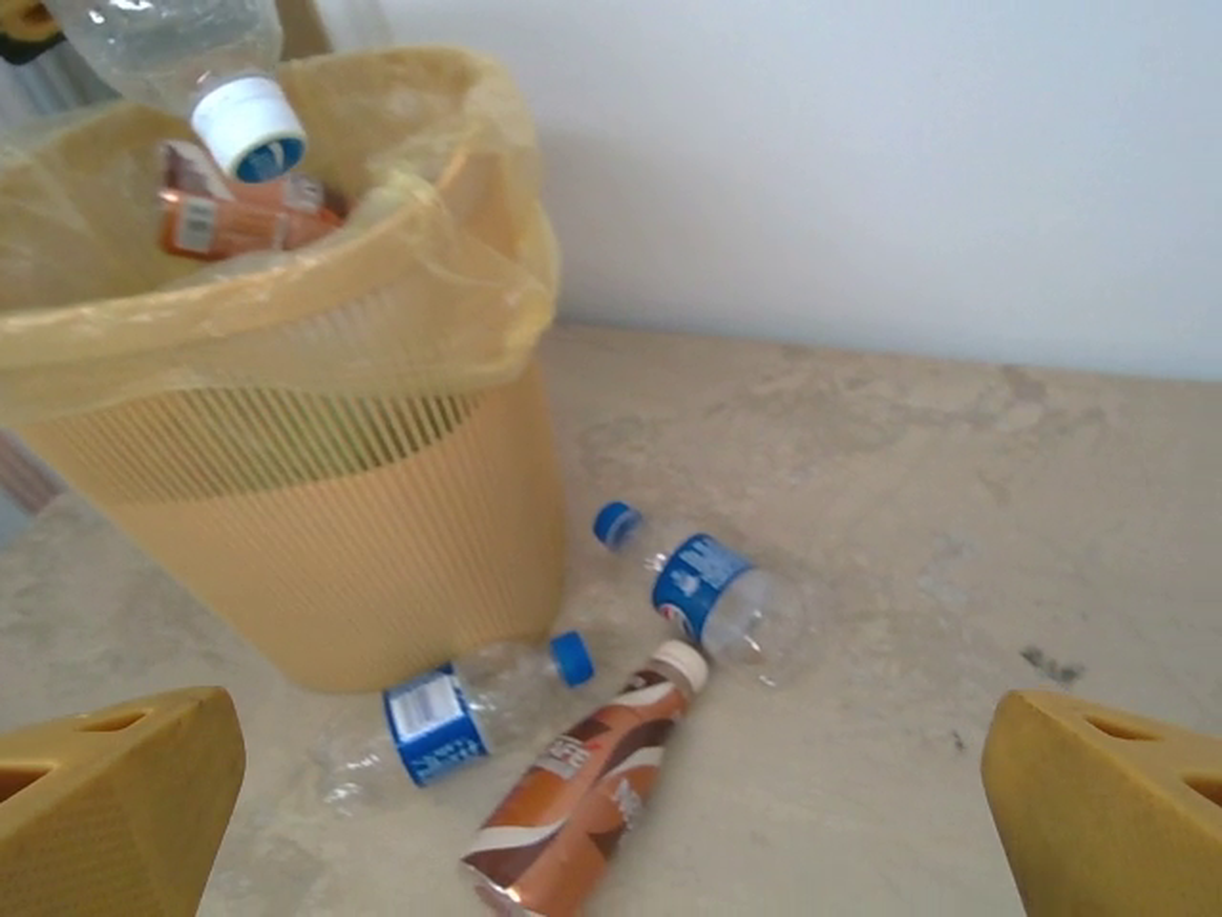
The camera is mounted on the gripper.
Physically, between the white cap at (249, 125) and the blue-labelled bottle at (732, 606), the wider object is the blue-labelled bottle.
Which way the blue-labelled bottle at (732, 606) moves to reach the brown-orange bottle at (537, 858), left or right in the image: left.
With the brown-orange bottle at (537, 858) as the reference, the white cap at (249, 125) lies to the left in the picture.
